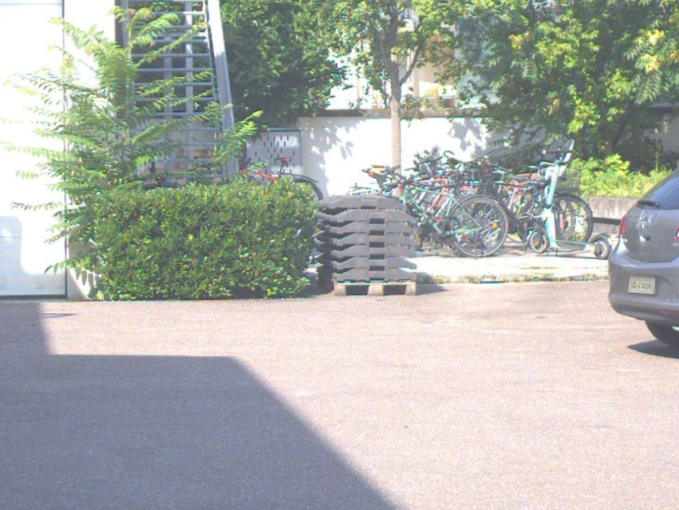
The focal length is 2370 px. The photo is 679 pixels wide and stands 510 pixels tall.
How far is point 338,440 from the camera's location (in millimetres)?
12407

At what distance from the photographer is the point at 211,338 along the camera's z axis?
61.2ft

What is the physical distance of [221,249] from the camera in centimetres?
2244

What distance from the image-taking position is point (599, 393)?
48.3ft

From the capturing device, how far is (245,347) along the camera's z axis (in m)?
17.9

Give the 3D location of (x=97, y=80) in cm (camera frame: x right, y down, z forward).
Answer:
(-248, -178, 2423)

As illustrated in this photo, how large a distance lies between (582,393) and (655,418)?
131cm

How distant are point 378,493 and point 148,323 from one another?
32.0 ft

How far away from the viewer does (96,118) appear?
23.9m

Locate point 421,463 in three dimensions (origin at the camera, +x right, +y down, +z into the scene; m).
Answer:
(0.40, 1.01, 11.62)

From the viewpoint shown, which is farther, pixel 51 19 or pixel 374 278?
pixel 51 19

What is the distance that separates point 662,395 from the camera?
48.3ft

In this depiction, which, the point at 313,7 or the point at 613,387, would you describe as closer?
the point at 613,387

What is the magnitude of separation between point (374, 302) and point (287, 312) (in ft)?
5.19

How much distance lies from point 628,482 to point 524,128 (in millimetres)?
22889

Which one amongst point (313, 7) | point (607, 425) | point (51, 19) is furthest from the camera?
point (313, 7)

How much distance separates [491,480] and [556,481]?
11.8 inches

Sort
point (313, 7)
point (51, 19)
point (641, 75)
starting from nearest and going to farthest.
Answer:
1. point (51, 19)
2. point (641, 75)
3. point (313, 7)

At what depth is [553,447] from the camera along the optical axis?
1231 cm

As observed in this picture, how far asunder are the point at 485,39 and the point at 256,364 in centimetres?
1833

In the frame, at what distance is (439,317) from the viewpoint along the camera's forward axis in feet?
70.4

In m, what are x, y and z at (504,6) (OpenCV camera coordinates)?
(2.11, -3.17, 30.54)
